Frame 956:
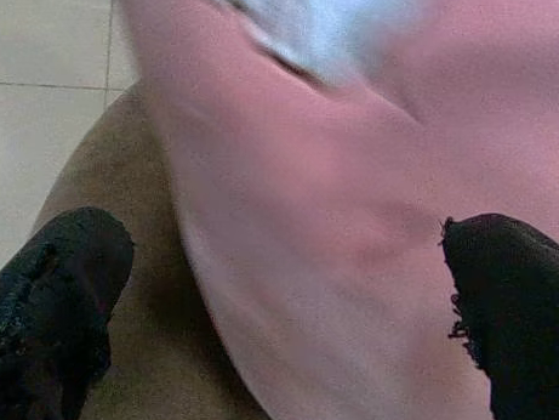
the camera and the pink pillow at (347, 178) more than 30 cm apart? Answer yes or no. no
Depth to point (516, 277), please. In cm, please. 8.4 cm
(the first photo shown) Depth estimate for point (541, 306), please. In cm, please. 7.7 cm
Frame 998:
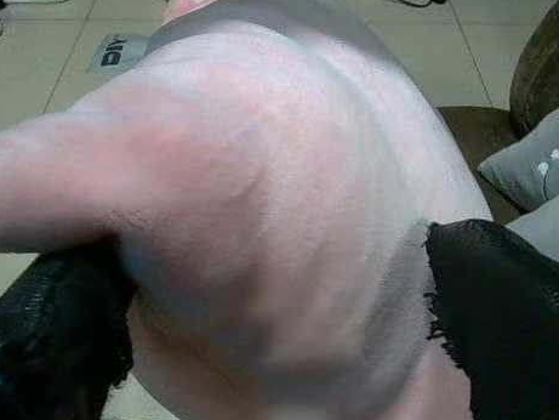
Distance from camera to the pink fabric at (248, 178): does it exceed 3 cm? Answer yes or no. yes
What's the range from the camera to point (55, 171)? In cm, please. 6.4 cm
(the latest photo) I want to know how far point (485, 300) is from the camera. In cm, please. 8.4 cm
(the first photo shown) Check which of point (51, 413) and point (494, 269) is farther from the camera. point (494, 269)
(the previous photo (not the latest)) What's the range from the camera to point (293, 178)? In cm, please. 13.4 cm
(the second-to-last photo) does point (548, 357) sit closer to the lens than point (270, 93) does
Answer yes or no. yes
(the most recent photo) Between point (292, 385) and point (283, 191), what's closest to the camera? point (283, 191)
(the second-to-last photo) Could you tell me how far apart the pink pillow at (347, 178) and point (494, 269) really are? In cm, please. 5.0 cm
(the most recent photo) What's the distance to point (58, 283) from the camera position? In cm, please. 6.6 cm
